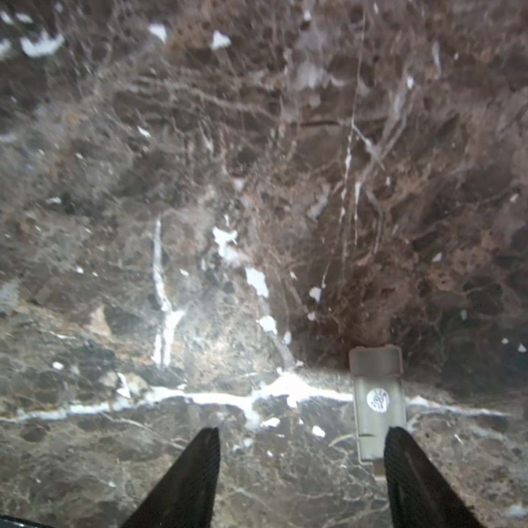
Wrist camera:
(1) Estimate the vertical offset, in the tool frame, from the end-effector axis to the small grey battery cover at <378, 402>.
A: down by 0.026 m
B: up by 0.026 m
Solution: A: down by 0.026 m
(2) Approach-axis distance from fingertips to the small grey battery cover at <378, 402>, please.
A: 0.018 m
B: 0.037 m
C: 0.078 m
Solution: B: 0.037 m
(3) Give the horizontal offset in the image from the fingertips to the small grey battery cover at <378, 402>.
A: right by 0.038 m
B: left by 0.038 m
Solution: A: right by 0.038 m
